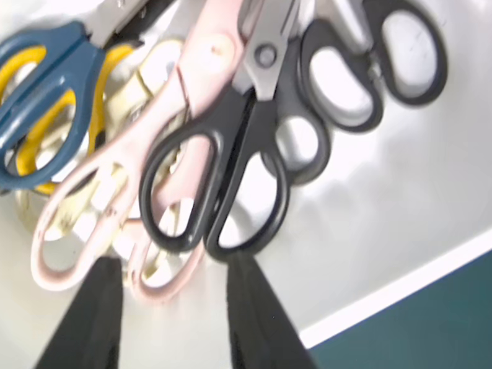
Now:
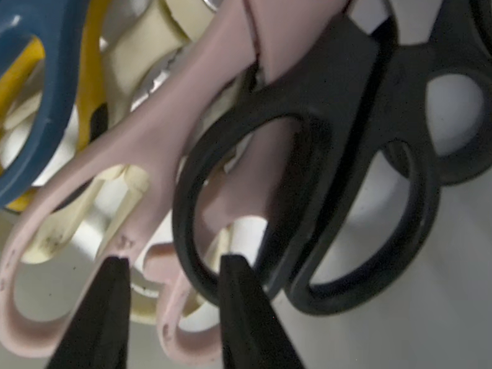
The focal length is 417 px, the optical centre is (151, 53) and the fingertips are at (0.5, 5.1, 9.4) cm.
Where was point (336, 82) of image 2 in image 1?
[226, 118]
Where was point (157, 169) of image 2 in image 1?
[132, 167]
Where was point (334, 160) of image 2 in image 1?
[224, 161]
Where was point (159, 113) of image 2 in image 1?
[135, 133]
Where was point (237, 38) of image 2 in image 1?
[176, 93]
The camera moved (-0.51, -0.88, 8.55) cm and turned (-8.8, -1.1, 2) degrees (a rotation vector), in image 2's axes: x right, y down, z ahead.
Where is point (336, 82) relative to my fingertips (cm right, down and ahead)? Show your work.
Match in image 1: (226, 118)
Lens distortion: small
Corrected for the turn = (226, 118) rotated by (8.8, 1.1, -2) degrees = (234, 51)
Parallax in x = 234 - 336 = -102 px
Pixels from centre = 234 - 151 = 83 px
Depth = (focal length × move right - pixels from centre × move ahead) / parallax = (417 × (-0.51) - 83 × 8.55) / (-102) = (-212.67 - 709.65) / (-102) = -922.32 / (-102) = 9.0 cm
Right of the camera = (x - centre x) × depth / focal length = (336 - 151) × 9.0 / 417 = 4.0 cm
Down from the camera = (y - centre y) × depth / focal length = (82 - 53) × 9.0 / 417 = 0.6 cm
From the fingertips = (right, down, depth) - fingertips = (4.0, 0.6, 9.0) - (0.5, 5.1, 9.4) = (3.5, -4.5, -0.4) cm
If I closed now, would that point be between the fingertips? no
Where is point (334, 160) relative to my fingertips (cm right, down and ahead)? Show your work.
Match in image 1: (224, 161)
Lens distortion: small
Corrected for the turn = (224, 161) rotated by (8.8, 1.1, -2) degrees = (233, 92)
Parallax in x = 233 - 334 = -101 px
Pixels from centre = 233 - 151 = 82 px
Depth = (focal length × move right - pixels from centre × move ahead) / parallax = (417 × (-0.51) - 82 × 8.55) / (-101) = (-212.67 - 701.1) / (-101) = -913.77 / (-101) = 9.0 cm
Right of the camera = (x - centre x) × depth / focal length = (334 - 151) × 9.0 / 417 = 3.9 cm
Down from the camera = (y - centre y) × depth / focal length = (160 - 53) × 9.0 / 417 = 2.3 cm
From the fingertips = (right, down, depth) - fingertips = (3.9, 2.3, 9.0) - (0.5, 5.1, 9.4) = (3.4, -2.8, -0.4) cm
If I closed now, would that point be between the fingertips? no
